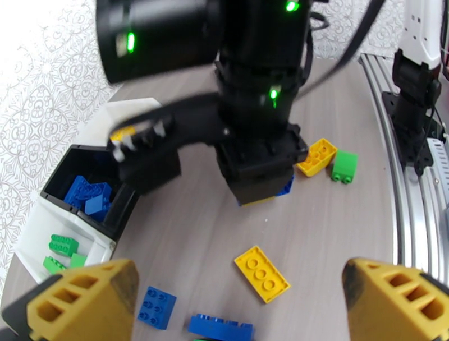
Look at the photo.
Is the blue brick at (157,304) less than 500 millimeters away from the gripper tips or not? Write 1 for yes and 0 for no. 1
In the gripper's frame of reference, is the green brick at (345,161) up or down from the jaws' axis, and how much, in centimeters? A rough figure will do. The gripper's vertical error to the green brick at (345,161), expressed in its own frame, is 5 centimeters down.
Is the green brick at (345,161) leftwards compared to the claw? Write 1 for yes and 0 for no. 0
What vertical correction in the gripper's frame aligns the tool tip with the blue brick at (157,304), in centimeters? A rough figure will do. In the gripper's own frame, the vertical correction needed to align with the blue brick at (157,304) is 16 centimeters down.
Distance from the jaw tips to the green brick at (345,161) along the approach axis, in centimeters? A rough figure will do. I'd say 20 centimeters.
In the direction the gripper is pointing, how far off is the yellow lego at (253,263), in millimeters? Around 109 millimeters forward.
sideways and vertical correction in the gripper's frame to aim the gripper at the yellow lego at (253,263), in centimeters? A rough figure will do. Move the gripper 2 centimeters to the right and 13 centimeters down.
